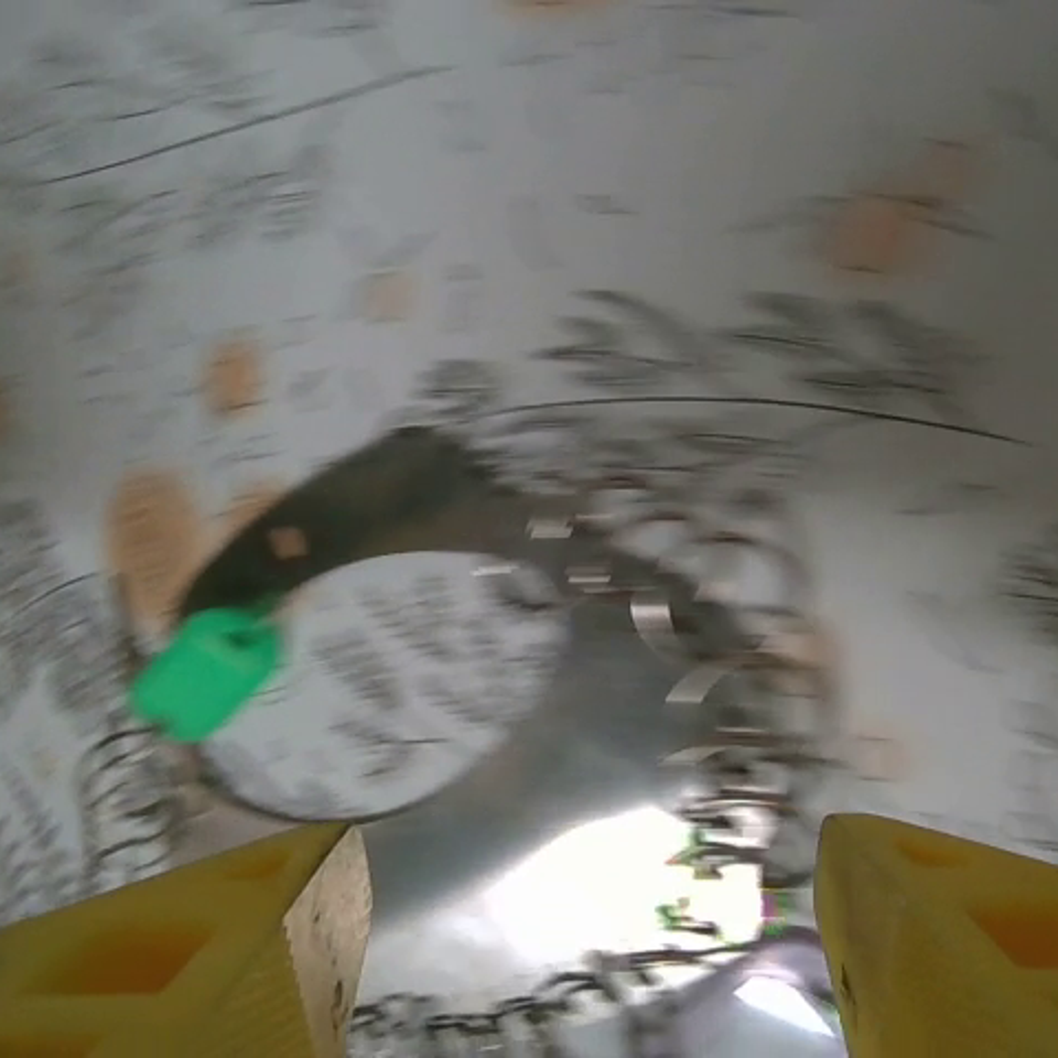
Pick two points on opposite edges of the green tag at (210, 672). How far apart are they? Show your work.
Actual size ≈ 2.1 cm
Opposite edges: (172, 640), (244, 701)
Apparent size = sqrt((244 - 172)^2 + (701 - 640)^2) = 94 px
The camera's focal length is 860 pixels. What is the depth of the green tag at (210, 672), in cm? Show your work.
Depth = focal length * actual size / apparent size = 860 * 2.1 / 94 = 19.2 cm
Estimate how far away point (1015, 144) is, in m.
0.110
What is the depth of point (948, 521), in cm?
12.0
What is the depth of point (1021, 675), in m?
0.118
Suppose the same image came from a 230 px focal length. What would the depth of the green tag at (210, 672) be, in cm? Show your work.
Depth = focal length * actual size / apparent size = 230 * 2.1 / 94 = 5.1 cm
